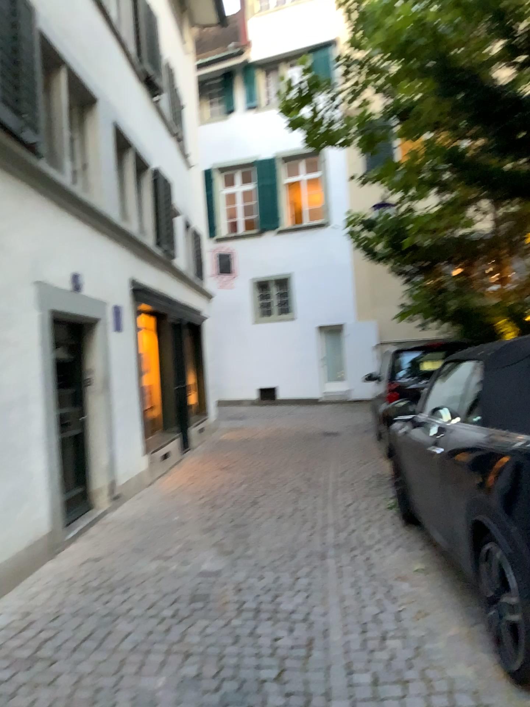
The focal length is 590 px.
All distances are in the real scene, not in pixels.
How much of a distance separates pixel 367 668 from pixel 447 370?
1.80 meters

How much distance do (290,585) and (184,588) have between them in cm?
65

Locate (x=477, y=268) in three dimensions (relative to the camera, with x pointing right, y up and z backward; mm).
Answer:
(1384, 504, -3805)

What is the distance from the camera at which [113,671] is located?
8.72ft

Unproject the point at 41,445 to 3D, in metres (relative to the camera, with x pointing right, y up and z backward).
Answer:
(-1.65, -0.73, -4.35)

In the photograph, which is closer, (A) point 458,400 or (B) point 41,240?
(A) point 458,400

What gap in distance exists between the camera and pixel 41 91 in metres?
4.52

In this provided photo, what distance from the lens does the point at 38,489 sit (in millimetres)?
4262

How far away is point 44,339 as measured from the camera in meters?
4.52

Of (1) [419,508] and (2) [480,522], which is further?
(1) [419,508]

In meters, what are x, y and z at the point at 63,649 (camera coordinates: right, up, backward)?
(-0.98, -1.49, -2.88)

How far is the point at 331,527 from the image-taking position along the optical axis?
15.8 ft

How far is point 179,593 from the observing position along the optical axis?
356cm

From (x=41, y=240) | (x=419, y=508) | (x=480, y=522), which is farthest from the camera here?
(x=41, y=240)

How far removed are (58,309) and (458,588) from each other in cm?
363

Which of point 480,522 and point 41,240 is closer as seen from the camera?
point 480,522

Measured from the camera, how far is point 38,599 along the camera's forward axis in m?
3.57

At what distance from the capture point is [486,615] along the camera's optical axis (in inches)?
105

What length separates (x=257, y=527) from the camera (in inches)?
195

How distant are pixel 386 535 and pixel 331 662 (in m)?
1.90

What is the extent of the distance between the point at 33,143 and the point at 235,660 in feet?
11.8

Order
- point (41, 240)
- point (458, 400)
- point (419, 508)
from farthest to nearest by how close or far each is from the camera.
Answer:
point (41, 240)
point (419, 508)
point (458, 400)

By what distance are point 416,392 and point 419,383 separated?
7 centimetres
